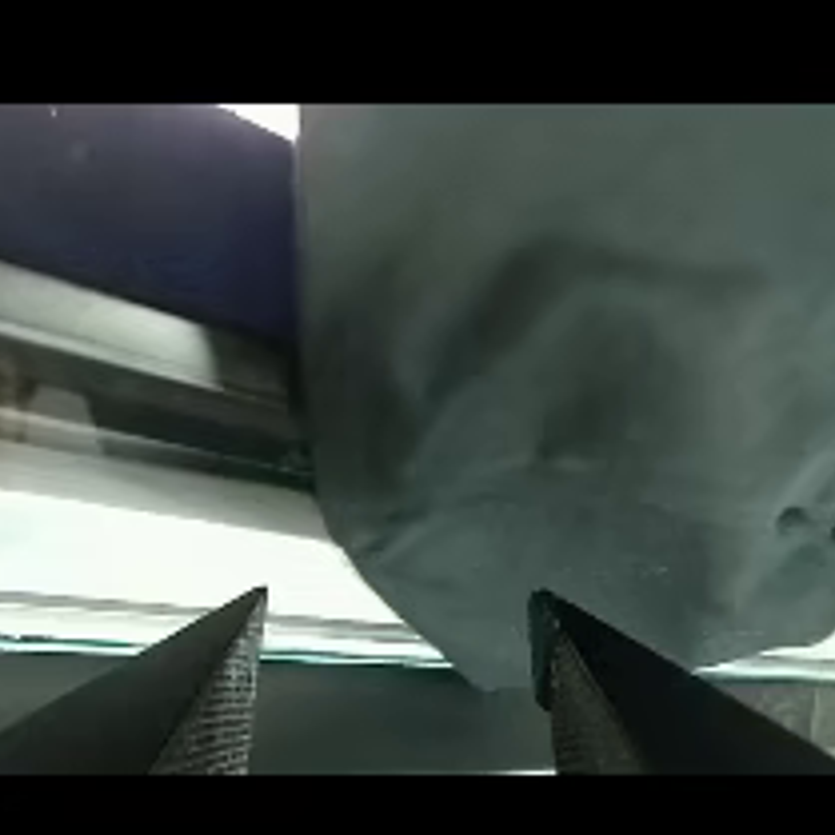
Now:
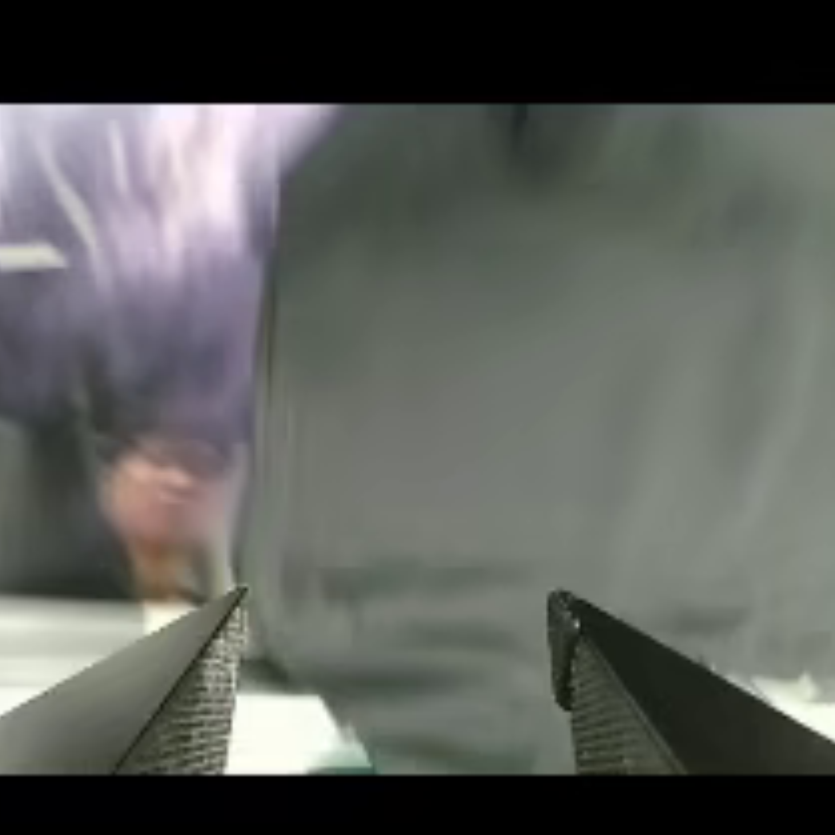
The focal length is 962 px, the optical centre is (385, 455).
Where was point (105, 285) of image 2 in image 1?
out of view
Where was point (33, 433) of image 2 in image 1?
out of view
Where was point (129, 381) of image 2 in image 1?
out of view
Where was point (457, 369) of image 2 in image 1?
out of view
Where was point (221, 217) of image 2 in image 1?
out of view
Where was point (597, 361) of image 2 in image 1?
out of view
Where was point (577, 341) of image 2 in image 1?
out of view
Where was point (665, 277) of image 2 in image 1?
out of view
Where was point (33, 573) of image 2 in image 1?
out of view
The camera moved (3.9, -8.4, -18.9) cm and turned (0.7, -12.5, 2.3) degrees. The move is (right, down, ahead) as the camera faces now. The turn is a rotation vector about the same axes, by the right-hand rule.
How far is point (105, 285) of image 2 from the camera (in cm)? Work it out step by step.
Same point in image 1: out of view, so can't triangulate
Depth by eye ≈ 24.3 cm
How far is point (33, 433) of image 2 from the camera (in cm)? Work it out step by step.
Same point in image 1: out of view, so can't triangulate
Depth by eye ≈ 26.8 cm
